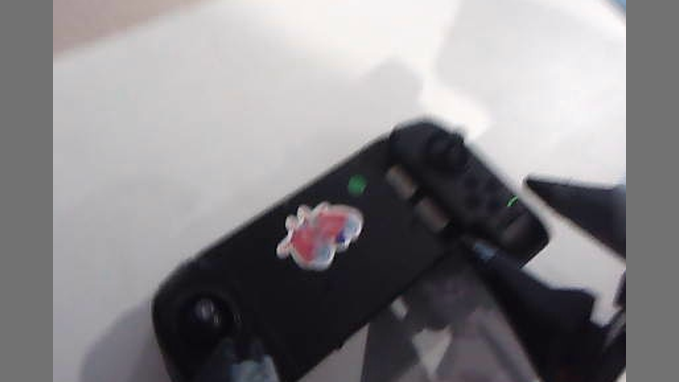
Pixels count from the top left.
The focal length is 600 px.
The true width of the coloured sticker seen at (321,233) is 0.04 meters.
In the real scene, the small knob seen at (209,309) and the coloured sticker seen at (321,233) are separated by 0.08 meters, point to point.
